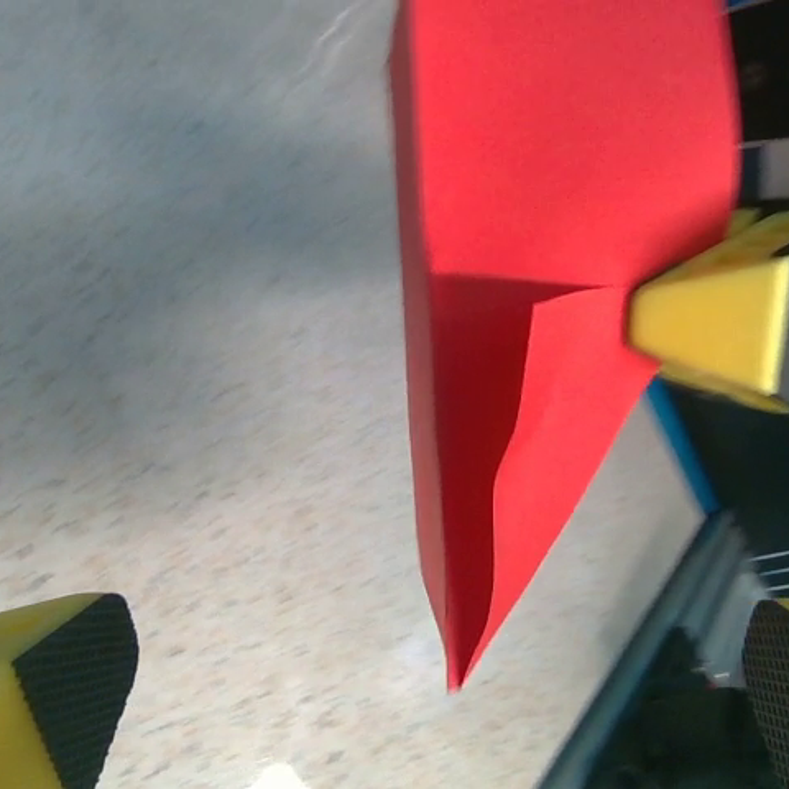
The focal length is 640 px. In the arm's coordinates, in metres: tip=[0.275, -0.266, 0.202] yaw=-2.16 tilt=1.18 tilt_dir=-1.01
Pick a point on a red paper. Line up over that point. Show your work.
Red paper: pixel (569, 130)
Spot straight below the gripper: (32, 701)
Error right in the image ≈ 0.026 m
Error up in the image ≈ 0.119 m
Image right, in the arm's axes = (cos(yaw), sin(yaw)) = (cos(-2.16), sin(-2.16)) = (-0.556, -0.831)
Image up, in the arm's axes = (-sin(yaw), cos(yaw)) = (0.831, -0.556)
Move = error right × image right + error up × image up = 0.026 × (-0.556, -0.831) + 0.119 × (0.831, -0.556) = (0.084, -0.088) m
Target = tip + move = (0.275, -0.266) + (0.084, -0.088) = (0.359, -0.354) m
Length of the move = √(0.084² + (-0.088)²) = 0.122 m
Already lined up (within 0.02 m)? 0.122 ≥ 0.02, so no
